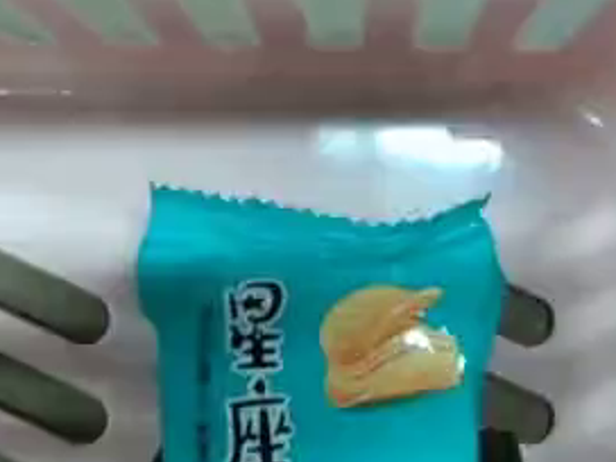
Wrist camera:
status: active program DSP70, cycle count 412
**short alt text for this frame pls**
Teal wrapper with Chinese lettering in a slotted plastic container

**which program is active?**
DSP70

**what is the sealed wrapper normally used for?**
Packaging a snack

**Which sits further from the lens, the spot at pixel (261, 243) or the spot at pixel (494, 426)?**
spot at pixel (494, 426)

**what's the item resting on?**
White slotted plastic surface

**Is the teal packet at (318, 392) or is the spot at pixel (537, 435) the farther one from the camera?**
spot at pixel (537, 435)

